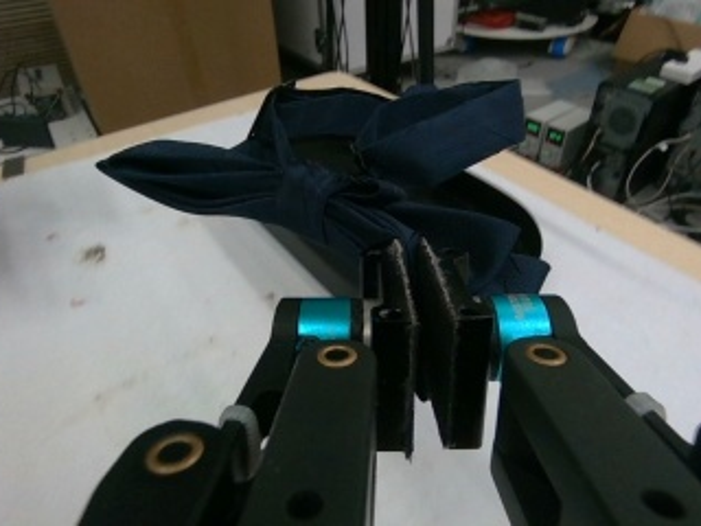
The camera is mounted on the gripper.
**Estimate how far from the lens the surface at (66, 406) is. [millimetres] Digits only.**
273

**Which is farther from the spot the photo was taken from, the surface at (18, 424) or the surface at (347, 25)?**
surface at (347, 25)

**Distance from camera: which is greater, the surface at (101, 316) or the surface at (695, 193)?**
surface at (695, 193)

**Need the closer of the surface at (36, 161) and the surface at (627, 430) to the camera.**
surface at (627, 430)

